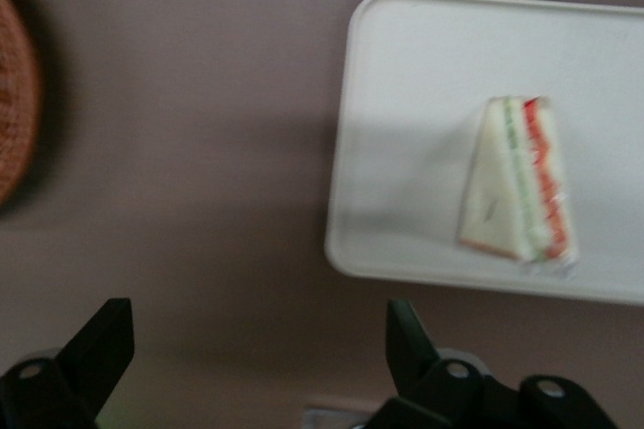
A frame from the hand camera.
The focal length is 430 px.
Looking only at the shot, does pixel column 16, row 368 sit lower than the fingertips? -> Yes.
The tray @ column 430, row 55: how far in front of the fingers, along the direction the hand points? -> Approx. 22.8 centimeters.
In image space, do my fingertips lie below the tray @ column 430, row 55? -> Yes.
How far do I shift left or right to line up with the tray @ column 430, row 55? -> Right: 12.9 centimeters.
